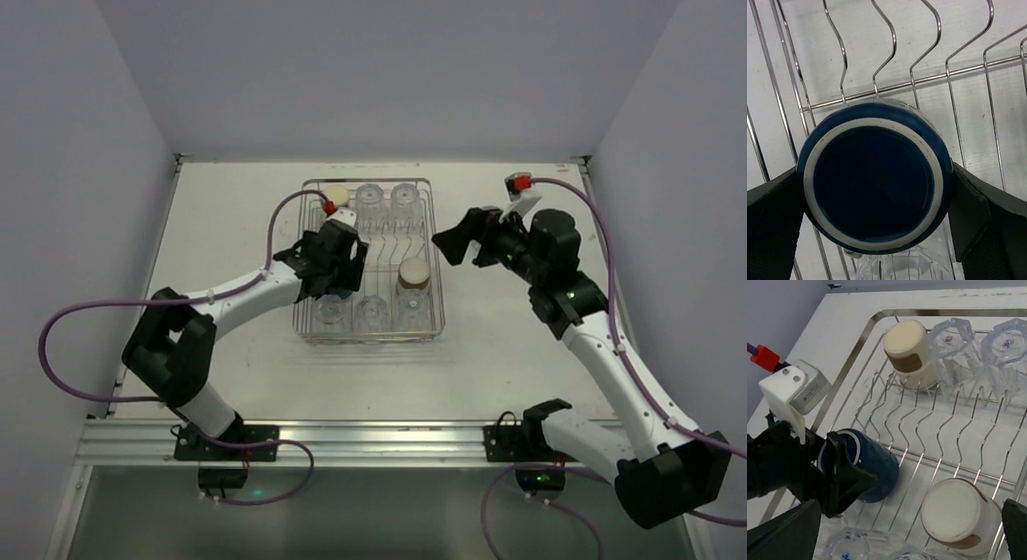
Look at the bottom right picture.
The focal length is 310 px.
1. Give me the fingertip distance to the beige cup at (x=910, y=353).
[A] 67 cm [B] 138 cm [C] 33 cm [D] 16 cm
C
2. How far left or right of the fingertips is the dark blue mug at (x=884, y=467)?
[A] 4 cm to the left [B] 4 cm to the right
A
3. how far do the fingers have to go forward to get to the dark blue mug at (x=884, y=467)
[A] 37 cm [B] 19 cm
B
